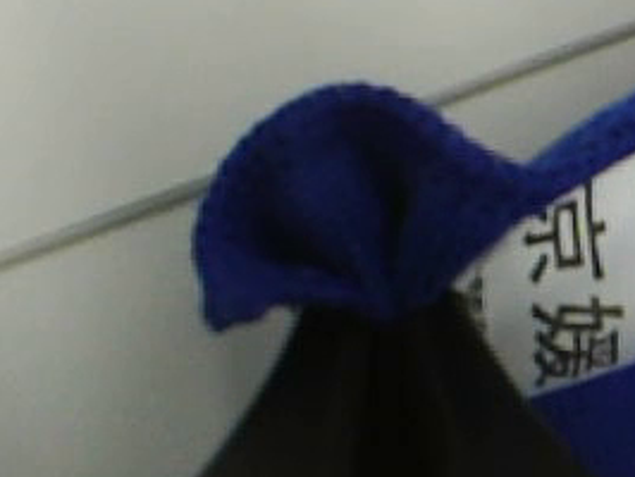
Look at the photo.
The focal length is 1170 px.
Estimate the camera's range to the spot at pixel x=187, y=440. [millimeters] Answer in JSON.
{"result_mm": 230}
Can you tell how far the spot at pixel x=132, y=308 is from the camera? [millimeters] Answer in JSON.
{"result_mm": 237}
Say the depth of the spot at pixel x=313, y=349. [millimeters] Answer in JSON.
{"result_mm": 104}
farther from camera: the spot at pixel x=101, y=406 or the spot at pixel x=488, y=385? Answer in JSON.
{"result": "spot at pixel x=101, y=406"}
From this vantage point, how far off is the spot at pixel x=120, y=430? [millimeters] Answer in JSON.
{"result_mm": 230}
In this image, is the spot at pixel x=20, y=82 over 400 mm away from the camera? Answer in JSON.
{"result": false}
